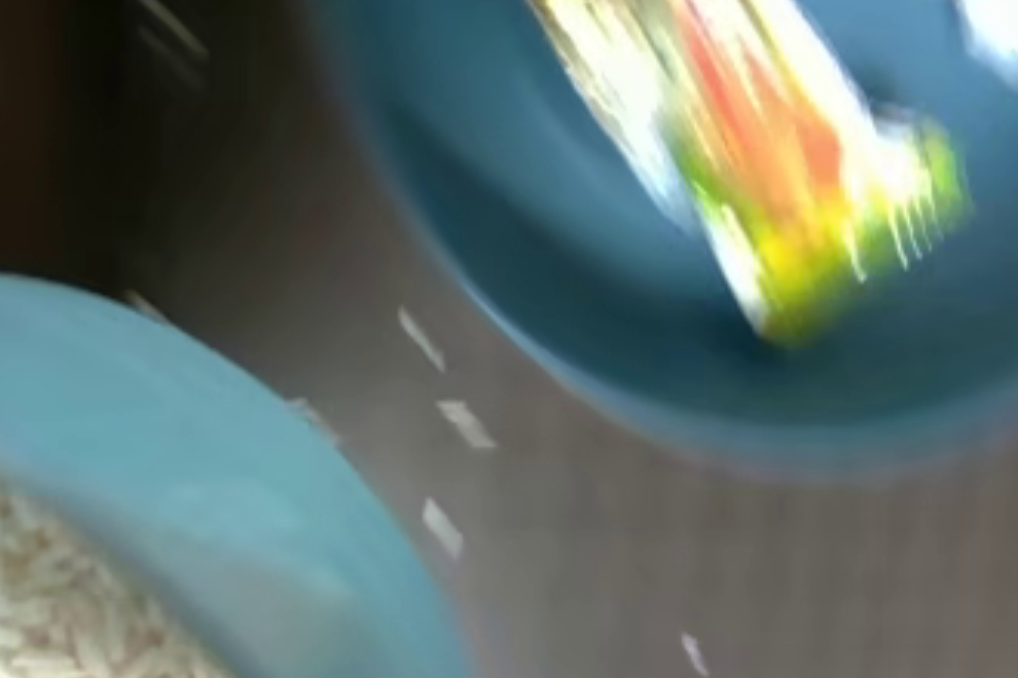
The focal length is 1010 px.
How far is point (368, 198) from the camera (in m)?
0.206
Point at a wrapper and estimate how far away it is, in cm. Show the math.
Position in the image: (815, 183)
Edge pixels: (618, 146), (795, 7)
Apparent size = √((795 − 618)² + (146 − 7)²) = 225 px
Physical size ≈ 4.4 cm
Depth = focal length × physical size / apparent size = 1010 × 4.4 / 225 = 19.8 cm
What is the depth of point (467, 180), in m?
0.195
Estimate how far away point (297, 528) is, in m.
0.089
